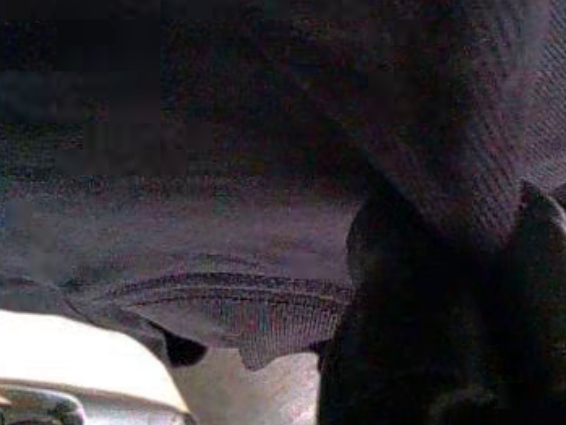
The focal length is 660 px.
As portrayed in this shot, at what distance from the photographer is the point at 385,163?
68 millimetres

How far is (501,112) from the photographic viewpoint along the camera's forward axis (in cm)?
6.0

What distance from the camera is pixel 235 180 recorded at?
0.10 m

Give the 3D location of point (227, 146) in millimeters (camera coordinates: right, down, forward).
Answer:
(-7, -9, 92)

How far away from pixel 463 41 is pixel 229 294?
0.392 ft

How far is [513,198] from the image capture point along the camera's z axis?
64mm

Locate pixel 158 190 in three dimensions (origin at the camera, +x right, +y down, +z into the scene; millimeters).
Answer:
(-18, -3, 100)

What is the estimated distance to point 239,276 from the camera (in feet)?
0.52

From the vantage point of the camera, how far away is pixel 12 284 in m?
0.21

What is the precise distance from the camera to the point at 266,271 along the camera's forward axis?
15.1 centimetres

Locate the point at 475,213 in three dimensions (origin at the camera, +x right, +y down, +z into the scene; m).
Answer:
(0.019, 0.000, 0.063)

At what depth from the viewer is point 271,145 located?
0.09 meters

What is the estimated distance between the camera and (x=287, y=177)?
94 mm
